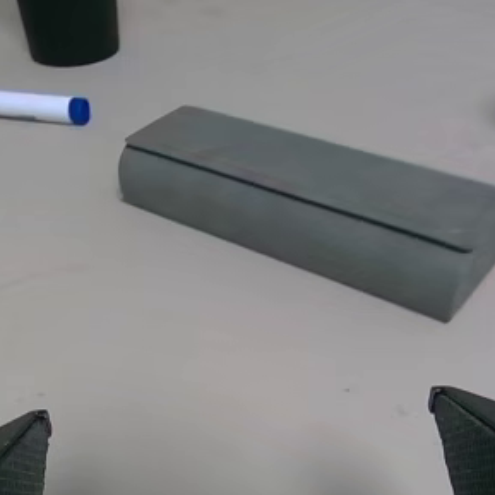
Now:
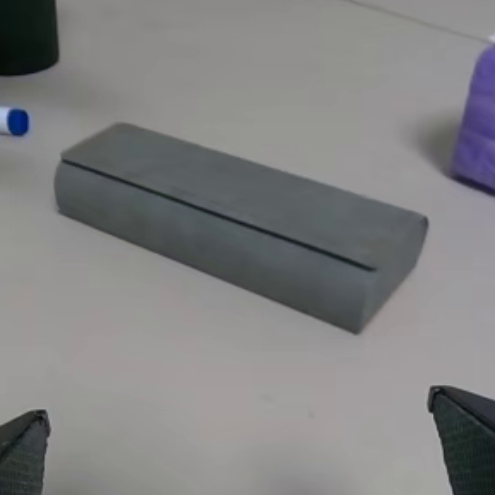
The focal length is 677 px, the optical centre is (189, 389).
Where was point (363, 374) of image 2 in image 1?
[454, 365]
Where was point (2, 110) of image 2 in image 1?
[63, 100]
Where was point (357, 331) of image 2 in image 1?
[446, 319]
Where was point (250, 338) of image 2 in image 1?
[328, 327]
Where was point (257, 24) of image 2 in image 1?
[323, 6]
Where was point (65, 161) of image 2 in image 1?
[130, 147]
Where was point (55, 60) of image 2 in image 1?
[116, 50]
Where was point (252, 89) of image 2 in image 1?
[320, 71]
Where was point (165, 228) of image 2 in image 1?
[234, 213]
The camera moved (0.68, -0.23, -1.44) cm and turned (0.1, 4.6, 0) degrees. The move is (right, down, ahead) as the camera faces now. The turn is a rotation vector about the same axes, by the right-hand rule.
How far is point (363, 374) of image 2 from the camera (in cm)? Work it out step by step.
Match in image 1: (454, 365)
Lens distortion: small
With the camera's turn undone = (454, 365) rotated by (-0.1, -4.6, 0) degrees = (393, 367)
Parallax in x = 393 - 363 = 30 px
Pixels from centre = 393 - 189 = 204 px
Depth = (focal length * move right - pixels from centre * move ahead) / parallax = (677 * 0.68 - 204 * (-1.44)) / 30 = (460.36 - (-293.76)) / 30 = 754.12 / 30 = 25.1 cm
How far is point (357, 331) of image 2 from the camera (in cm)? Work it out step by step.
Match in image 1: (446, 319)
Lens distortion: small
With the camera's turn undone = (446, 319) rotated by (-0.1, -4.6, 0) degrees = (385, 322)
Parallax in x = 385 - 357 = 28 px
Pixels from centre = 385 - 189 = 196 px
Depth = (focal length * move right - pixels from centre * move ahead) / parallax = (677 * 0.68 - 196 * (-1.44)) / 28 = (460.36 - (-282.24)) / 28 = 742.6 / 28 = 26.5 cm
